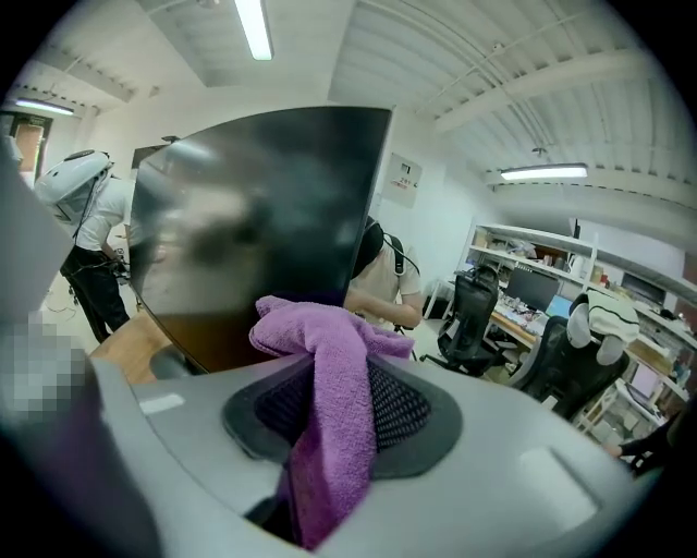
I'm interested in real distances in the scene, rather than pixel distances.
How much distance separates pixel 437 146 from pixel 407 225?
1.17 meters

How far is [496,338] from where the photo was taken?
1.87 metres

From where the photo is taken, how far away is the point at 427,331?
7.107 feet

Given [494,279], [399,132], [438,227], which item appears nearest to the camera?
[494,279]

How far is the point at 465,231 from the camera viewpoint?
234.4 centimetres

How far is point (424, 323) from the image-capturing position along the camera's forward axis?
2.39m

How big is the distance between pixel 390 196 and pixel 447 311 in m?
2.17

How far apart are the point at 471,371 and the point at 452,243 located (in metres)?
1.90

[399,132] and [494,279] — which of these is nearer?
[494,279]

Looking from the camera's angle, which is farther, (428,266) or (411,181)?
(428,266)

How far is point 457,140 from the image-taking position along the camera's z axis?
166.9 cm

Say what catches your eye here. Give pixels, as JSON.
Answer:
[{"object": "cloth", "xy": [328, 381]}, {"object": "dark screen", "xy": [260, 217]}]

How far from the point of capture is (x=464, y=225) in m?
2.29

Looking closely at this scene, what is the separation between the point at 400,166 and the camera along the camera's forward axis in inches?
65.31

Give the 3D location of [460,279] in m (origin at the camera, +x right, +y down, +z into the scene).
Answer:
(0.897, 0.035, 1.164)

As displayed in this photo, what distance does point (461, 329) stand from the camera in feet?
3.66

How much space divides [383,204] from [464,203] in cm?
153.1

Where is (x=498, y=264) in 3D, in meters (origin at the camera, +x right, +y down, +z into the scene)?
(2.705, -0.195, 2.346)
